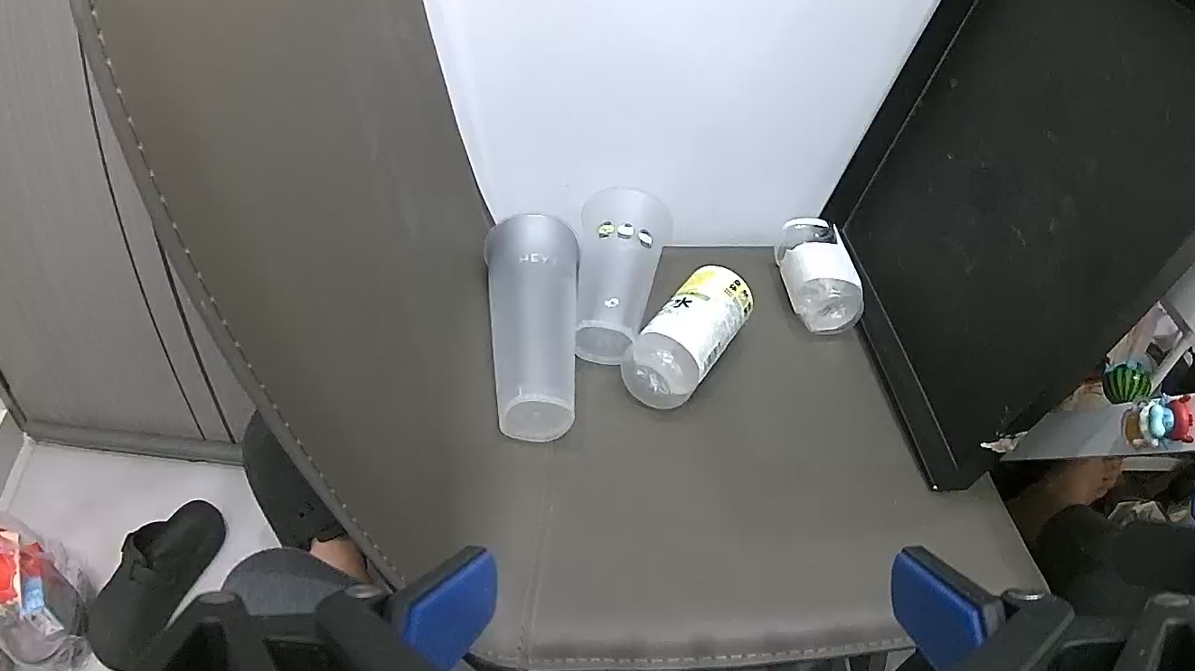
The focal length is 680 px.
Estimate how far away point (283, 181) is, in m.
0.226
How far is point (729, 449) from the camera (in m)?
0.509
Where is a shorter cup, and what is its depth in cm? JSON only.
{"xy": [619, 272], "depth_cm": 54.9}
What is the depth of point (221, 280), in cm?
17.9
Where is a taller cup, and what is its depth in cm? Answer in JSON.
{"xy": [533, 326], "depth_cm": 48.9}
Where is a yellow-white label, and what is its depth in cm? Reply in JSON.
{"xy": [696, 335], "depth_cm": 51.6}
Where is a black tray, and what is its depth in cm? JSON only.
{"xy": [1067, 172], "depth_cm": 43.3}
